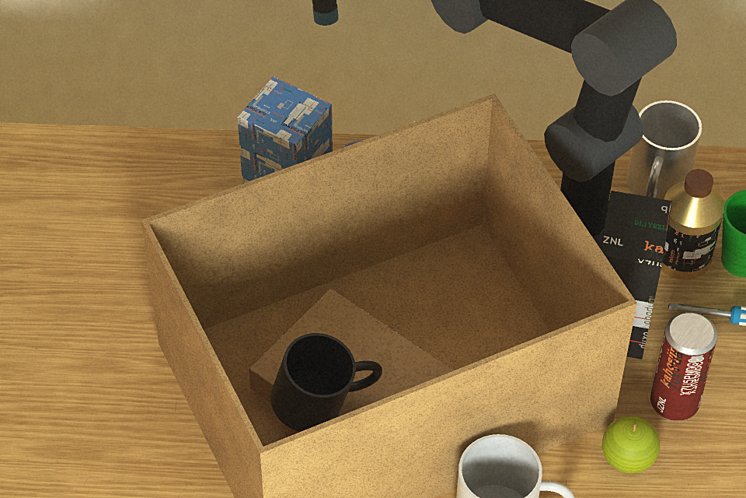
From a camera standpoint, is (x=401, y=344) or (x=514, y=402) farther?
(x=401, y=344)

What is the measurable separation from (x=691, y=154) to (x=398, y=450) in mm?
537

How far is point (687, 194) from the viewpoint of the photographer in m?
2.115

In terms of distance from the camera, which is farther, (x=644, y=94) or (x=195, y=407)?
(x=644, y=94)

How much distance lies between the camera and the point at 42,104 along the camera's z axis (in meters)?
2.769

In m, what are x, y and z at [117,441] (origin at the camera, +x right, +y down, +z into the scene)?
(-0.269, 0.203, 2.064)

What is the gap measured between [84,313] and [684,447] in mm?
669

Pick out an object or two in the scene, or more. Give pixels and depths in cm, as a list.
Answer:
- box (636, 254): 200.3 cm
- mug (664, 149): 218.3 cm

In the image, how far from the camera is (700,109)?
8.940ft

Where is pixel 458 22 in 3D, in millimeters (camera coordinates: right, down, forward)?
(92, -244, 2108)

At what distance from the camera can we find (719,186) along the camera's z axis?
89.70 inches

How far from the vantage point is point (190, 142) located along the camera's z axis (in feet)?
7.588

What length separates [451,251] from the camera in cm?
221.4

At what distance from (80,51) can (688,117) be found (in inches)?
35.10

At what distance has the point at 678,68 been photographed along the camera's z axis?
2.661m

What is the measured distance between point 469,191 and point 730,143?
73.0 centimetres

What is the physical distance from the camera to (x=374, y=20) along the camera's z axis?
8.554 feet
